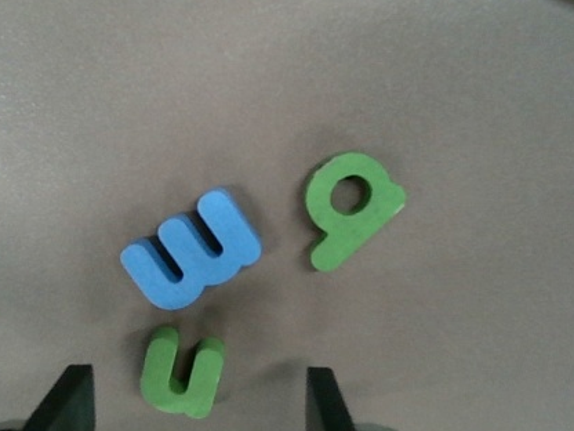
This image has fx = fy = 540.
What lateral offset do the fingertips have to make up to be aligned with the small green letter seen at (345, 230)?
Right by 4.2cm.
